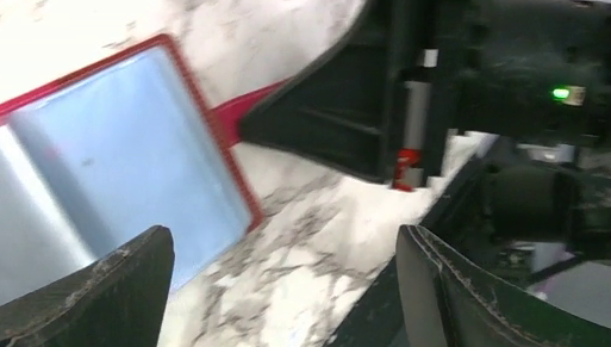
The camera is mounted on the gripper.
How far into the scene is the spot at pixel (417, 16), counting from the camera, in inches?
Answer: Approx. 7.4 in.
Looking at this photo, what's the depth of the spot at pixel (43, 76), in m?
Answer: Approx. 0.205 m.
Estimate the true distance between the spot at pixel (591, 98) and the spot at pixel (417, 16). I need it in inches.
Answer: Approx. 2.7 in.
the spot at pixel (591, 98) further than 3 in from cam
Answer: Yep.
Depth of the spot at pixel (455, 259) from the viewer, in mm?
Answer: Approx. 113 mm.
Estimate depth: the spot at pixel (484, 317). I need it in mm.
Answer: Approx. 81 mm.
